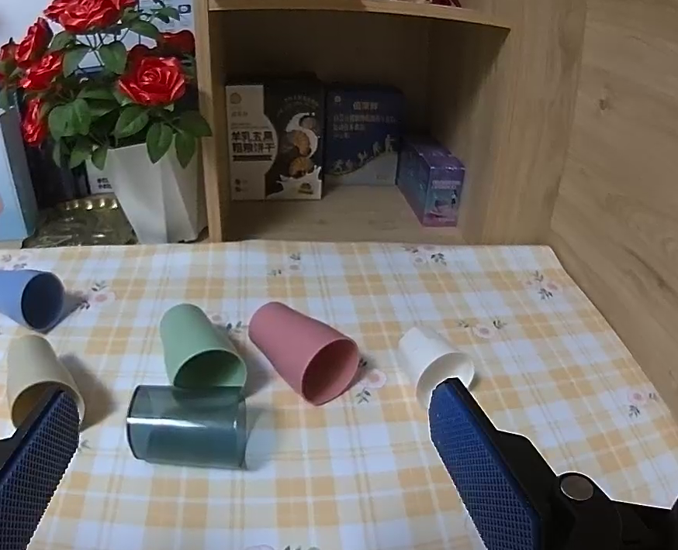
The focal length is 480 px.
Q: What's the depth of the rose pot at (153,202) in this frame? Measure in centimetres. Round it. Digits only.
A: 65
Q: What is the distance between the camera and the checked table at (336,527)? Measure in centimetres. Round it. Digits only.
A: 34
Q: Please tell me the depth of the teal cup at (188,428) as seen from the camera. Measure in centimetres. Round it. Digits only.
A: 34
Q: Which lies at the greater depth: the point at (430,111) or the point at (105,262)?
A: point at (430,111)
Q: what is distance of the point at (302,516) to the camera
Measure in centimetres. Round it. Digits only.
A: 35
